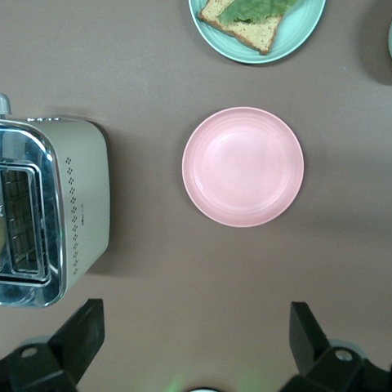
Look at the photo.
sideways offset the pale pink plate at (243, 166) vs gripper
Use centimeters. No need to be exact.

Around 5 centimeters right.

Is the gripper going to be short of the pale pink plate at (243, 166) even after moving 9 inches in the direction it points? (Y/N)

Y

